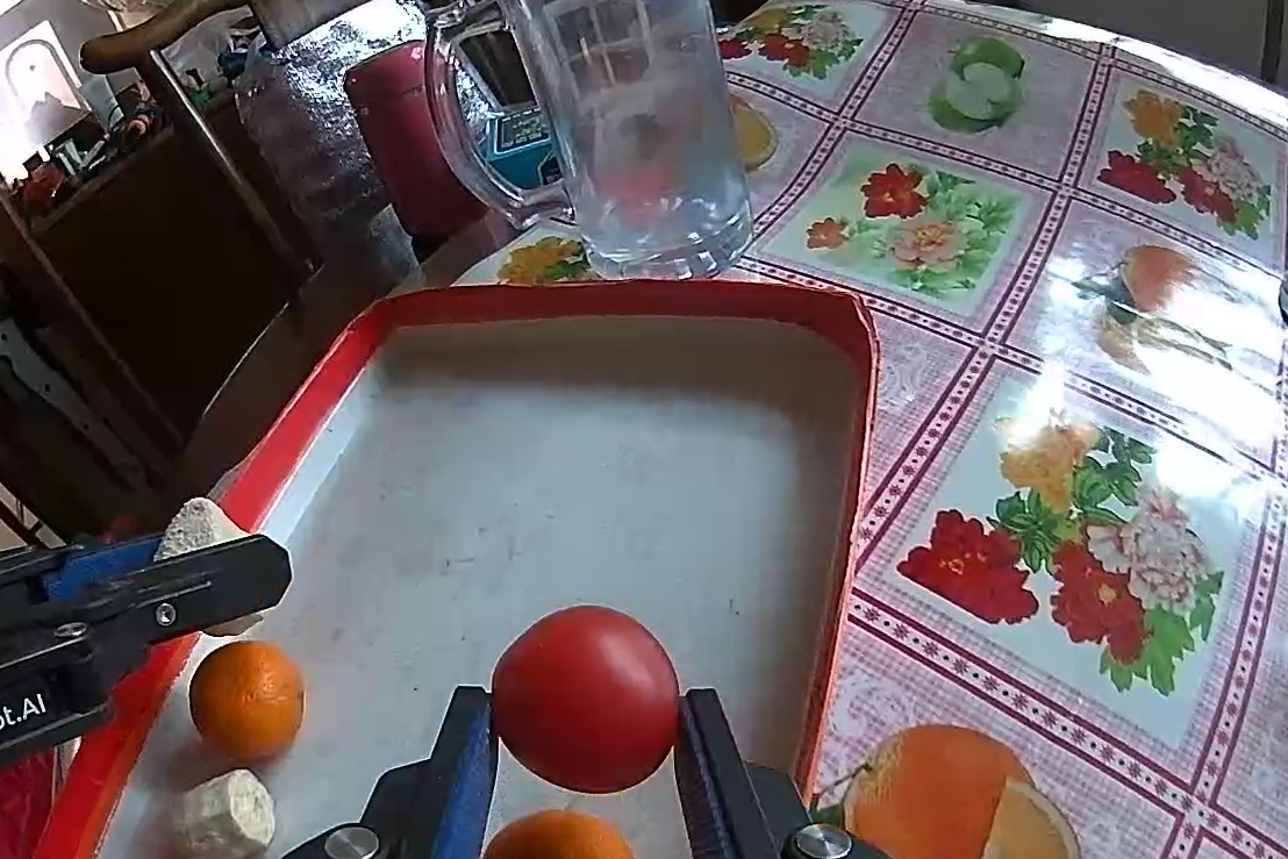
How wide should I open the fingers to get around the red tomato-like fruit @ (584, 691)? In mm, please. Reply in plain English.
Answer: The red tomato-like fruit @ (584, 691) measures 31 millimeters across.
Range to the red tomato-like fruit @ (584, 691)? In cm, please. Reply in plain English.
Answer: The depth of the red tomato-like fruit @ (584, 691) is 11.1 centimeters.
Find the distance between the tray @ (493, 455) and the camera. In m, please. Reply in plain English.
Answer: The camera is separated from the tray @ (493, 455) by 0.253 meters.
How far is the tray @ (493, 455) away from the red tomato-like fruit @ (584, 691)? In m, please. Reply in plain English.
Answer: The 3D distance between the tray @ (493, 455) and the red tomato-like fruit @ (584, 691) comes to 0.154 meters.
